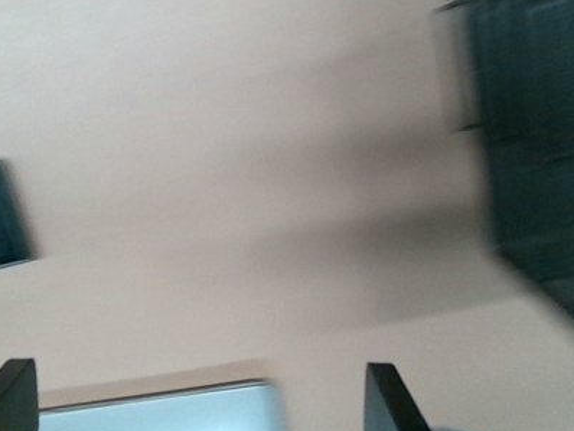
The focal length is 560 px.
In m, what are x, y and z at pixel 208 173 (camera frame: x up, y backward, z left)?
(0.032, -0.417, 0.060)

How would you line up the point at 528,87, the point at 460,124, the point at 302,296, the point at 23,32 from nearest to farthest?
the point at 528,87 < the point at 23,32 < the point at 460,124 < the point at 302,296

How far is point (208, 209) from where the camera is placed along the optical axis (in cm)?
42.5

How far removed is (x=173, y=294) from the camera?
1.451 ft

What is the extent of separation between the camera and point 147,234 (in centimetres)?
42.7

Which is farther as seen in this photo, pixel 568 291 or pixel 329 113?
pixel 329 113

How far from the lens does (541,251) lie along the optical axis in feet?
1.192

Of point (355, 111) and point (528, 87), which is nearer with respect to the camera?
point (528, 87)

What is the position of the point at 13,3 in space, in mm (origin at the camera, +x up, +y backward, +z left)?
(151, -372, 194)

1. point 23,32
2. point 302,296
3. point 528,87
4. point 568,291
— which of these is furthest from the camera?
point 302,296

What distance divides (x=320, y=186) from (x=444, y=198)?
0.095 meters

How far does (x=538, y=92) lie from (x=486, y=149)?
99mm

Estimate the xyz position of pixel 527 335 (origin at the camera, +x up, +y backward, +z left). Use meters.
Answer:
(-0.095, -0.472, -0.192)

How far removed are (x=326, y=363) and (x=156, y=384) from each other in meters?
0.141

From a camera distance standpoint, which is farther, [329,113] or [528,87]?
[329,113]

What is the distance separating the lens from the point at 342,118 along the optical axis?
41.2 cm

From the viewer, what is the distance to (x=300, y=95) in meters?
0.406

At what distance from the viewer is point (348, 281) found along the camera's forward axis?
44.8 cm

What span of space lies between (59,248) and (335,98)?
0.240 meters

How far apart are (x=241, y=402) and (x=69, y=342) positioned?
148mm

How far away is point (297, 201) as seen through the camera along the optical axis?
42.8cm

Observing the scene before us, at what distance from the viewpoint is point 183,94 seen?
0.400m

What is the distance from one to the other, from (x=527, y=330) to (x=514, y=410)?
72 millimetres
